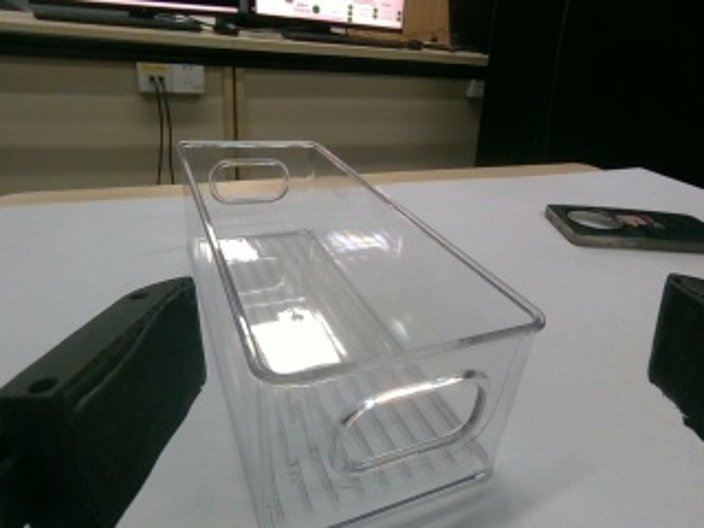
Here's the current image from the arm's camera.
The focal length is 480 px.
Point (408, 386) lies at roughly 14.7 centimeters from the camera.
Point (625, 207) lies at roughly 51.1 centimeters from the camera.
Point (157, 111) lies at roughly 140.1 centimeters from the camera.
